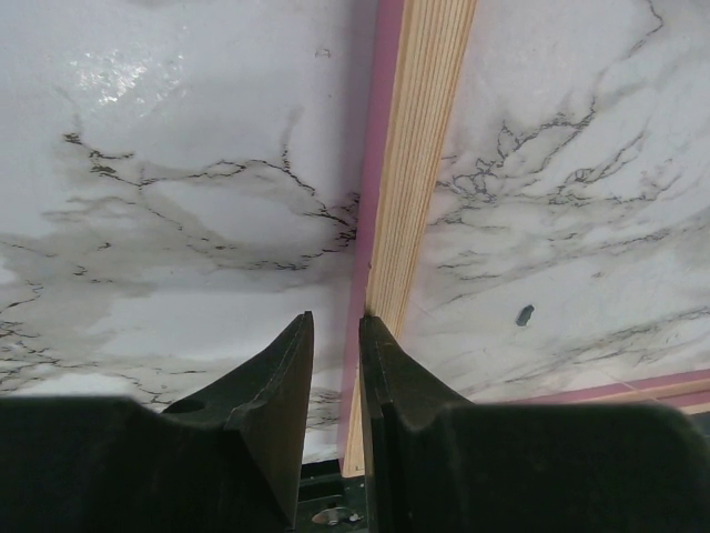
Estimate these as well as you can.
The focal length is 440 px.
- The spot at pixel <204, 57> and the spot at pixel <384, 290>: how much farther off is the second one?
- 4.1 centimetres
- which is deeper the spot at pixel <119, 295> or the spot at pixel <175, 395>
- The spot at pixel <175, 395>
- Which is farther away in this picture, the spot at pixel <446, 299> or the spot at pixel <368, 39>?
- The spot at pixel <446, 299>
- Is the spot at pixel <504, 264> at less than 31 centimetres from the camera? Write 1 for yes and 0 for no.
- 1
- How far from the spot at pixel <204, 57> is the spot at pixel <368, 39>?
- 3.9 centimetres
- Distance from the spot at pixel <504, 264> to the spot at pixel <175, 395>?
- 15.3 centimetres
